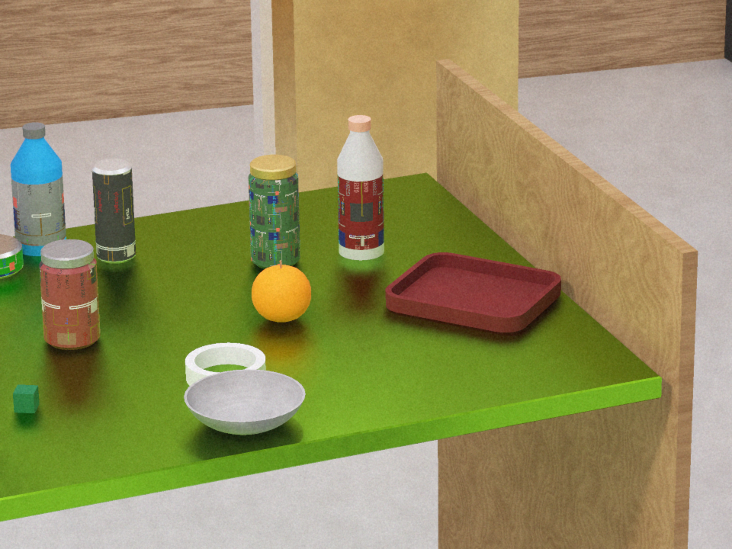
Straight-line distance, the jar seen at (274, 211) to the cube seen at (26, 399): 0.51 metres.
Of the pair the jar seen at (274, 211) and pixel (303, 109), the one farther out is pixel (303, 109).
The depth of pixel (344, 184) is 3.86 metres.
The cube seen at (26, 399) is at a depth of 3.47 metres.
